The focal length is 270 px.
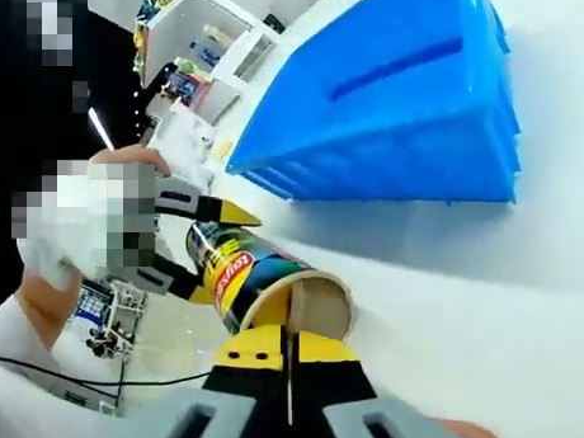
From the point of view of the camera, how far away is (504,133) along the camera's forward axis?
0.08 meters

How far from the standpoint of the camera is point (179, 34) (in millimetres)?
1063

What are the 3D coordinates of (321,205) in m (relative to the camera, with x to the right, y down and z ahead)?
(0.025, -0.012, 0.226)

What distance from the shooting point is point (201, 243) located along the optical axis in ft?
0.70

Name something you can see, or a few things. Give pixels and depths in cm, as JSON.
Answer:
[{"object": "container", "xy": [262, 286], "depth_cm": 11.5}]

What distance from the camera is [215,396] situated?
6.0 centimetres

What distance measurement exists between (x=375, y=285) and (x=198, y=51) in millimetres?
1477

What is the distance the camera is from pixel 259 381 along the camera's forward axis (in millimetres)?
71

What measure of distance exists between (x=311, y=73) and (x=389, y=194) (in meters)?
0.20

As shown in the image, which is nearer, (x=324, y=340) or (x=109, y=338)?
(x=324, y=340)

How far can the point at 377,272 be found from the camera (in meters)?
0.15

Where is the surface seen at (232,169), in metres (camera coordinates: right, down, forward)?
(-0.050, -0.042, 0.222)

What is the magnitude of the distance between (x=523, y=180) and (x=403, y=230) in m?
0.08

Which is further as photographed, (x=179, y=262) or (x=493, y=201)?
(x=179, y=262)

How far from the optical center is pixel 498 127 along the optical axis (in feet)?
0.24

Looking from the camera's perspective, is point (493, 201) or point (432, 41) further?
point (432, 41)

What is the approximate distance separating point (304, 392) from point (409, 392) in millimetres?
69

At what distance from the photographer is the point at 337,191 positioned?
183mm
